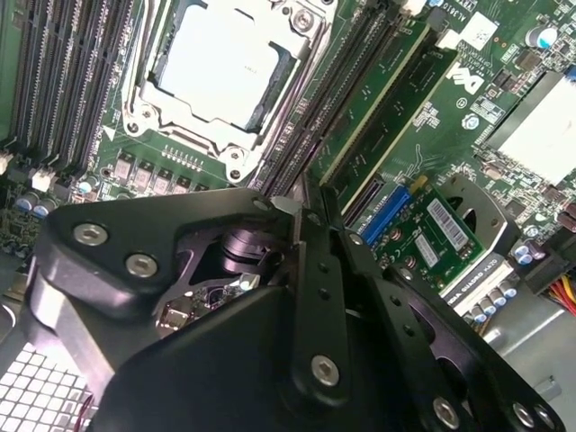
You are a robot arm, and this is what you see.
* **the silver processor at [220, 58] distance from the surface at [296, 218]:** 3.2 in.
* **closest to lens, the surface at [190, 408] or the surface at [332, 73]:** The surface at [190, 408].
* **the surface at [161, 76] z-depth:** 6.3 in.
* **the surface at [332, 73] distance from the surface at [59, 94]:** 5.1 in.
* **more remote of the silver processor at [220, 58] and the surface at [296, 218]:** The silver processor at [220, 58].
